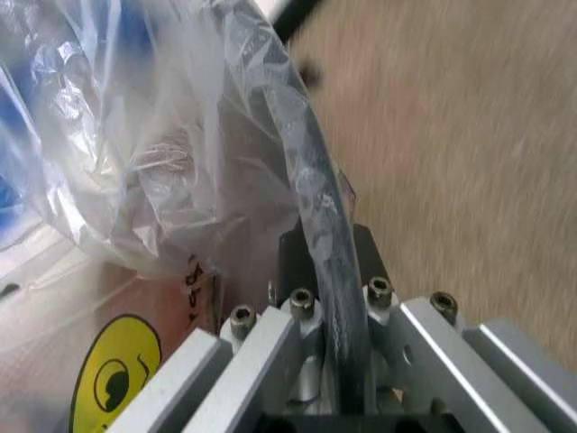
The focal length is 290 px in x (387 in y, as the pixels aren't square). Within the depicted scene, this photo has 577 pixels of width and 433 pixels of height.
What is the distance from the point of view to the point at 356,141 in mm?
410

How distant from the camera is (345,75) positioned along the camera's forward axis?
42.8cm

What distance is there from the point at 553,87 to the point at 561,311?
17.0 centimetres

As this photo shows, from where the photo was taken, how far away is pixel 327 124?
0.437 metres

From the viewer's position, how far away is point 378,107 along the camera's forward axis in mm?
398

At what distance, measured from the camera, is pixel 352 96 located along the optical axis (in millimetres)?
419

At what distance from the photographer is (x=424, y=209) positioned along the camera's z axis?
35.2cm

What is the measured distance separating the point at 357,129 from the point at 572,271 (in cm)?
25.5

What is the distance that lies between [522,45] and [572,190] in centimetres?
12.9

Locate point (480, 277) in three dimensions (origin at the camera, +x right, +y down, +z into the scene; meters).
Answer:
(0.208, 0.046, 0.308)

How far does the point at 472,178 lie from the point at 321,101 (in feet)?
0.723

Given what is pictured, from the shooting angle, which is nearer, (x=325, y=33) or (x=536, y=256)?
(x=536, y=256)

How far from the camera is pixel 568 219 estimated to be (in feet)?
0.913

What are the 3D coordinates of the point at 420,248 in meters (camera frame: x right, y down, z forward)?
(0.161, 0.026, 0.347)

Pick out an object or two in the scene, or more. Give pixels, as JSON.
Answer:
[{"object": "garbage bag", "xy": [136, 181]}]

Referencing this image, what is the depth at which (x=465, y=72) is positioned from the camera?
0.345 m

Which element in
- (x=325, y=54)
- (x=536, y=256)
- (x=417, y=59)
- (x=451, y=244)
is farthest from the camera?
(x=325, y=54)

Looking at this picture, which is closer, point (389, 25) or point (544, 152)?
point (544, 152)
